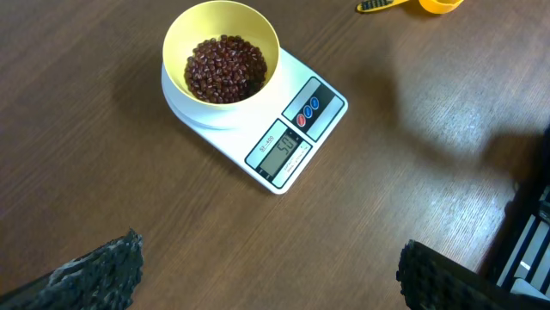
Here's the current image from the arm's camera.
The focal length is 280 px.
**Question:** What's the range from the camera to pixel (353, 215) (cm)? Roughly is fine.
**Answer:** Its depth is about 35 cm.

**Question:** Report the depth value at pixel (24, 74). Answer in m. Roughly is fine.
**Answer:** Depth: 0.35 m.

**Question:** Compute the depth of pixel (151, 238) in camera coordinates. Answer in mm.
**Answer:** The camera is 321 mm from pixel (151, 238).

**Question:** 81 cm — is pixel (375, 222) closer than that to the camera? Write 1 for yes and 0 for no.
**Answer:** 1

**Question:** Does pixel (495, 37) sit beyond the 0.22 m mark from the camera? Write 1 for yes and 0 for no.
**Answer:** 1

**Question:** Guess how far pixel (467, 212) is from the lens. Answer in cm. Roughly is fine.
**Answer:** 36 cm.

